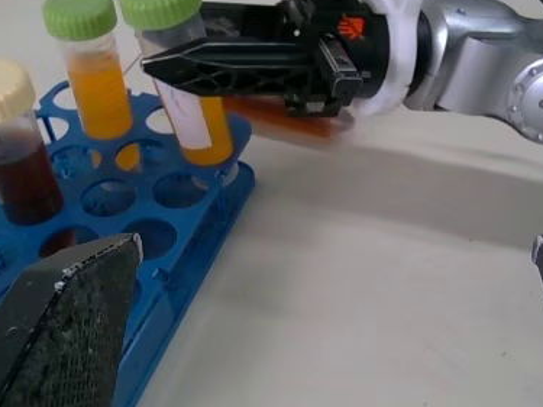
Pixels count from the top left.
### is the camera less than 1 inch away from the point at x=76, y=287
No

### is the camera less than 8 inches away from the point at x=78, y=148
No

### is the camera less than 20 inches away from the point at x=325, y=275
Yes

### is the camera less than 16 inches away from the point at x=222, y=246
Yes

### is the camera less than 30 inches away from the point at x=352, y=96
Yes

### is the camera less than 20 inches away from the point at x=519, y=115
Yes

